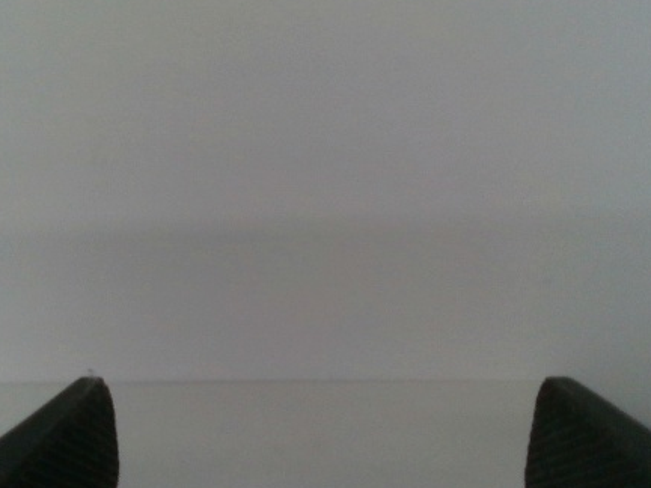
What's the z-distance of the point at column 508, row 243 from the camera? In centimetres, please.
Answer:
Its depth is about 61.1 centimetres.
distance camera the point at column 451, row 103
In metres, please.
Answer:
Roughly 0.554 metres.
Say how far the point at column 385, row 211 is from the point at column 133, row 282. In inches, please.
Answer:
They're about 9.4 inches apart.
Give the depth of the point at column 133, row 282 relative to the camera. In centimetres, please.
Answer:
61.7 centimetres.
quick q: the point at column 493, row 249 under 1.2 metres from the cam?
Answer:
yep
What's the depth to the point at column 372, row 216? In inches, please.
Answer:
The camera is 23.4 inches from the point at column 372, row 216.
